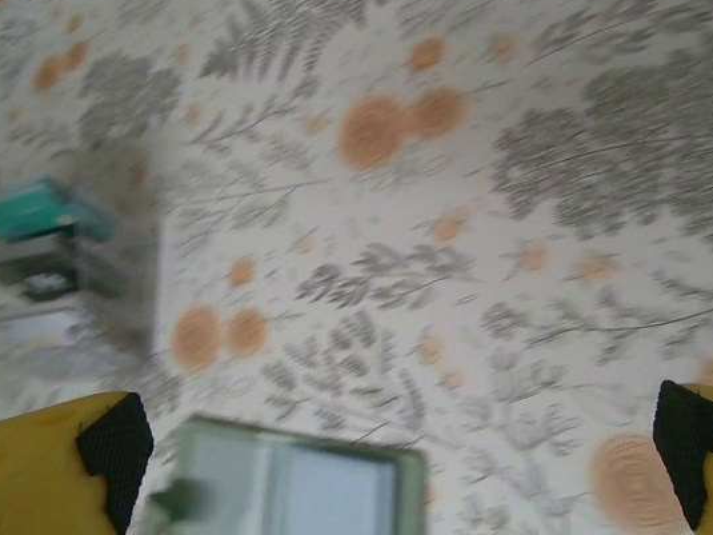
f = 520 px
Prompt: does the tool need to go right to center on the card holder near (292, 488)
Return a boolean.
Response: false

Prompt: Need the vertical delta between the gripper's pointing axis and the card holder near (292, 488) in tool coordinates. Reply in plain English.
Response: The up/down move of the end effector in its own frame that lines it up with the card holder near (292, 488) is 17.4cm down.

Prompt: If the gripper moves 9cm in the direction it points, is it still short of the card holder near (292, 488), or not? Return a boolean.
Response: true

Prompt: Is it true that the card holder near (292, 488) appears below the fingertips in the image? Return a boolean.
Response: True.

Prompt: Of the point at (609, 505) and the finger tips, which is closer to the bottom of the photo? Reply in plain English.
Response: The point at (609, 505) is closer to the bottom edge than the finger tips.

